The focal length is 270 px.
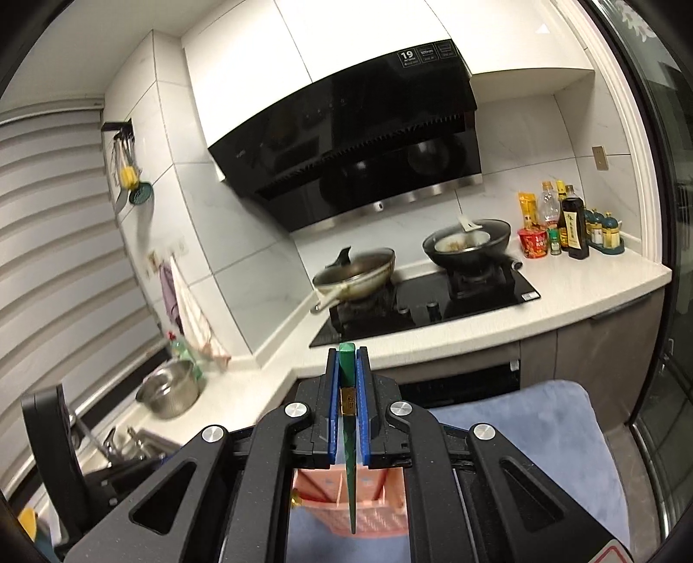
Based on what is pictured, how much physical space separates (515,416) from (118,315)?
4.301 ft

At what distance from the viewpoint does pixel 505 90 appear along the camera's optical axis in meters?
0.671

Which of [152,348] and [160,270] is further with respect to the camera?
[152,348]

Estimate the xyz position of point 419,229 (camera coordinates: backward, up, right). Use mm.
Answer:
(-1123, 268, 312)

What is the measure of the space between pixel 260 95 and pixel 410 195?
2.248 feet

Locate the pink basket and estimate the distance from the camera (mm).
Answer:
(373, 516), 257 mm

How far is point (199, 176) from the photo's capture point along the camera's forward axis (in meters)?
0.766

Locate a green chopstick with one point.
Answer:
(350, 459)

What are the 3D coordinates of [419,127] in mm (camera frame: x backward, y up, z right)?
(-748, 539, 234)

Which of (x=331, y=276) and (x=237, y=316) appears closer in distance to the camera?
(x=237, y=316)

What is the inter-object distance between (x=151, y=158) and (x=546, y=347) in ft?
4.566

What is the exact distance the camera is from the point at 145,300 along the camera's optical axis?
92.4 centimetres

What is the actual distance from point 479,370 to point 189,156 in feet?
3.764

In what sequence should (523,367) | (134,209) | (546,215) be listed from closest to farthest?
(523,367)
(134,209)
(546,215)

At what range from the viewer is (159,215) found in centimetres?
74.7

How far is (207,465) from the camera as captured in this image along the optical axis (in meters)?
0.051

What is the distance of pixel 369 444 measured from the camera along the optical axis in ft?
0.222

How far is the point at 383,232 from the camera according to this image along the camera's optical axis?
117.2cm

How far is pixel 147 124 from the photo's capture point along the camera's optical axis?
620 mm
